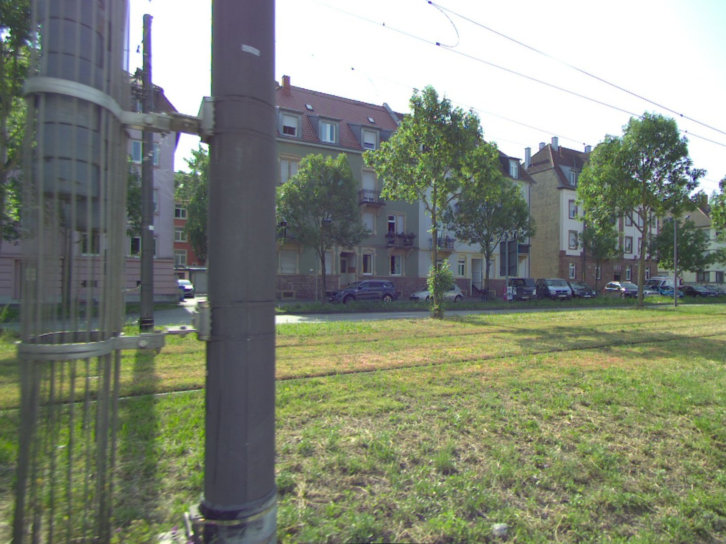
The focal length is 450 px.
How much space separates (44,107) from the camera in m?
1.68

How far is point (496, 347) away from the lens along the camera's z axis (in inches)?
325

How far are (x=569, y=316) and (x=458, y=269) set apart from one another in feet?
93.9

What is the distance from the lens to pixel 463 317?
1489 cm

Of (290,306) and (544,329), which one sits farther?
(290,306)

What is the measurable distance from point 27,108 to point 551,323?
13241 millimetres

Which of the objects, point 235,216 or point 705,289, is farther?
point 705,289

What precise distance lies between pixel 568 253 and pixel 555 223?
356cm

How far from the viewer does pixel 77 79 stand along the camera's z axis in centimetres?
172

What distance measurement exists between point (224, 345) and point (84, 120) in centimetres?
725

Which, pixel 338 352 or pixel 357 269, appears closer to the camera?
pixel 338 352

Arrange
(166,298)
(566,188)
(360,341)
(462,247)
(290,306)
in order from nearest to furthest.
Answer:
1. (360,341)
2. (290,306)
3. (166,298)
4. (462,247)
5. (566,188)

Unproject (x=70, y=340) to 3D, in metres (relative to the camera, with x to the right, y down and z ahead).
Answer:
(-5.99, 1.36, 9.56)

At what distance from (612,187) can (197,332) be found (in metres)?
22.9

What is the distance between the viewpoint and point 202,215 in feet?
6.65

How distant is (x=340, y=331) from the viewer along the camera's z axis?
1077 centimetres

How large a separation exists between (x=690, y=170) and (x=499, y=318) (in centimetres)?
1489

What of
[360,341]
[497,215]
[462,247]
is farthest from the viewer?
[462,247]

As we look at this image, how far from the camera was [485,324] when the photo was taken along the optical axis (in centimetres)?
1241

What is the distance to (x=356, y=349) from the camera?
791cm

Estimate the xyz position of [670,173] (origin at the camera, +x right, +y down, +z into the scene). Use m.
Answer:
(15.95, -4.89, 22.22)

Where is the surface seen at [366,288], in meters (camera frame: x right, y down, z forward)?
(0.27, 1.06, 29.38)

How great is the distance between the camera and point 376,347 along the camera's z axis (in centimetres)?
857
